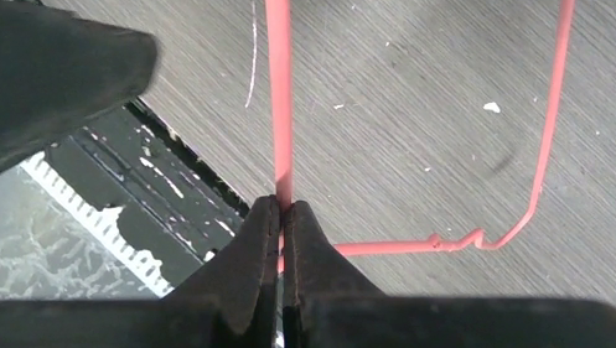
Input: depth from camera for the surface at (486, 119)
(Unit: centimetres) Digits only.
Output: 37
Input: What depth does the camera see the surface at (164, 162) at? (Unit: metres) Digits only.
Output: 0.45
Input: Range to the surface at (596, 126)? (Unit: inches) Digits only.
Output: 14
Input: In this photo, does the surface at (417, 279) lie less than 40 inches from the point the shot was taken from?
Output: Yes
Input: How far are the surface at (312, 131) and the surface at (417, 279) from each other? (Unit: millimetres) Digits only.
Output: 142
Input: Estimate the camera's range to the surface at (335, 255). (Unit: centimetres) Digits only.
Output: 10
